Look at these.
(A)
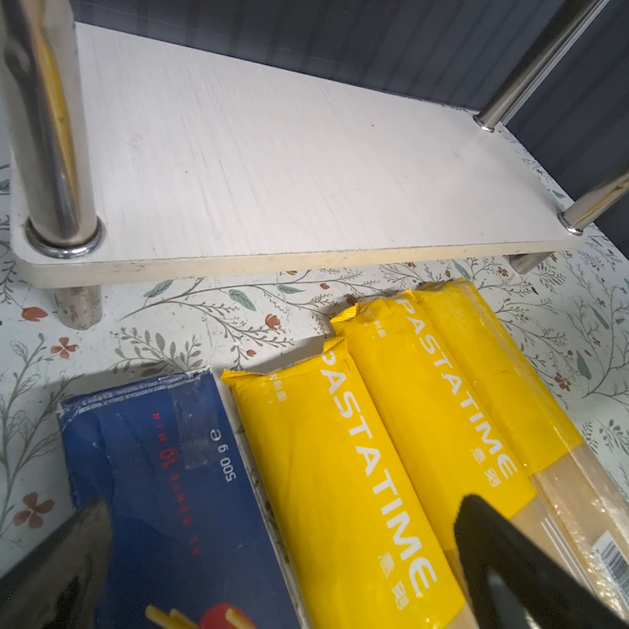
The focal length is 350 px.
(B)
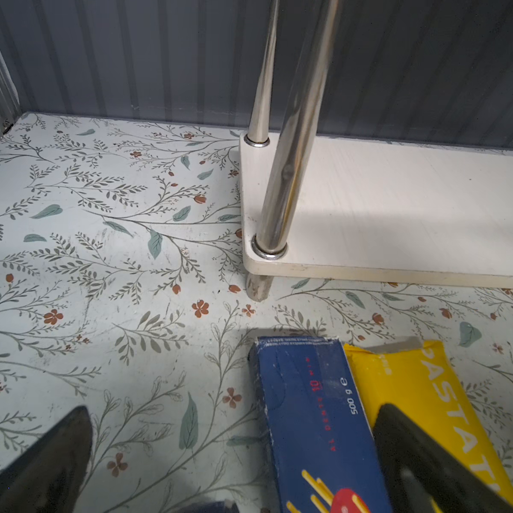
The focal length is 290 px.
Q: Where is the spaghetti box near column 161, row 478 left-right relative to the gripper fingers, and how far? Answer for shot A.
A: Left: 5.0 centimeters
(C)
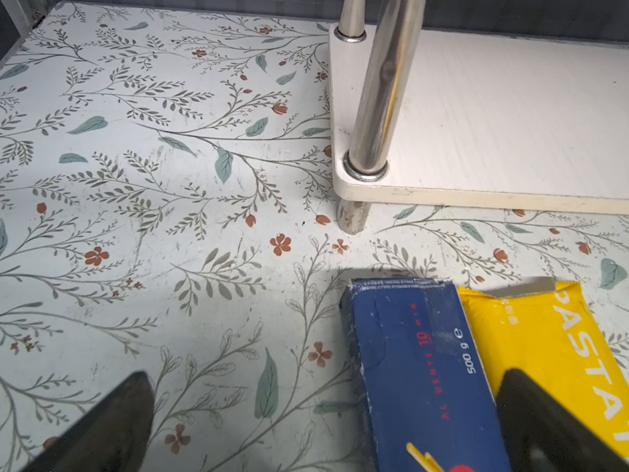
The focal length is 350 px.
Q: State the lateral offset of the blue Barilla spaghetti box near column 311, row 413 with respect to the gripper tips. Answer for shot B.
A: Right: 5.3 centimeters
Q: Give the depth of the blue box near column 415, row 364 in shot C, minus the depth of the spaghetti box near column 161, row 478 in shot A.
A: 4.1 centimeters
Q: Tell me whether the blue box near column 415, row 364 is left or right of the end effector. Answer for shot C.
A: Right
